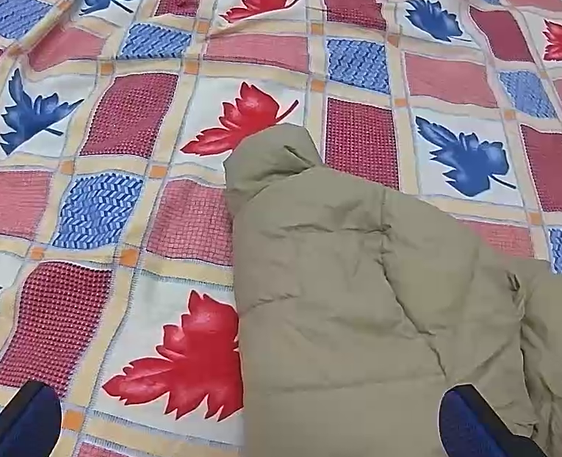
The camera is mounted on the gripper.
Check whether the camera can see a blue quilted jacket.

No

Do you have the khaki padded jacket in sight?

Yes

Depth to point x=319, y=364, please.

In this image, the depth of point x=319, y=364 is roughly 307 mm.

